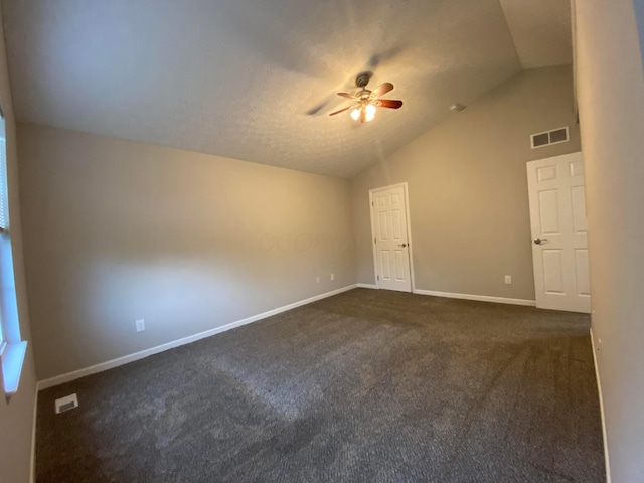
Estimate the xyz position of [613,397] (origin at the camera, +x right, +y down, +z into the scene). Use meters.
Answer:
(1.33, 0.71, 1.22)

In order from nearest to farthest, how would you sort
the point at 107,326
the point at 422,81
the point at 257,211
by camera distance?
the point at 107,326 < the point at 422,81 < the point at 257,211

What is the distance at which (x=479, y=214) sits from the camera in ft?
13.7

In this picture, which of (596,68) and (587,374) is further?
(587,374)

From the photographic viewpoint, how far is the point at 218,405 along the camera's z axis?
2.05m

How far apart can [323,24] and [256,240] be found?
2.81 metres

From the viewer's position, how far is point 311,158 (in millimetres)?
4477

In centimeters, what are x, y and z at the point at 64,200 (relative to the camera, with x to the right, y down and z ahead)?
(-251, -40, 262)

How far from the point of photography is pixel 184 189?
3.38 meters

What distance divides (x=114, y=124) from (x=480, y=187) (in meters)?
4.78

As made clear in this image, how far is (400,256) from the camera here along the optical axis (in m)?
5.14

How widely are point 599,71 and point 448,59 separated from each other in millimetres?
2350

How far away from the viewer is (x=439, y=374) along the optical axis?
7.32ft

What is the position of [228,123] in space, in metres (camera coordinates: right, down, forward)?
(-1.08, -1.37, 3.11)

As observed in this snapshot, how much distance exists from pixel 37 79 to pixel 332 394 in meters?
3.36

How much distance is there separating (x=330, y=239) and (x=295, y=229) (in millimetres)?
916

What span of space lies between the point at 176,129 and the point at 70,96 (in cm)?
88

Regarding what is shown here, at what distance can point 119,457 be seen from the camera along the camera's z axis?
161cm

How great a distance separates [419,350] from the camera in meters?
2.69

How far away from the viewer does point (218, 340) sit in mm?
3348

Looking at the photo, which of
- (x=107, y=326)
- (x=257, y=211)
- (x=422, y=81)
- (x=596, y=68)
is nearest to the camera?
(x=596, y=68)

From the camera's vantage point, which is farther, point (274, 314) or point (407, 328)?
point (274, 314)

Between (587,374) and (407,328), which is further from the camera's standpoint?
(407,328)
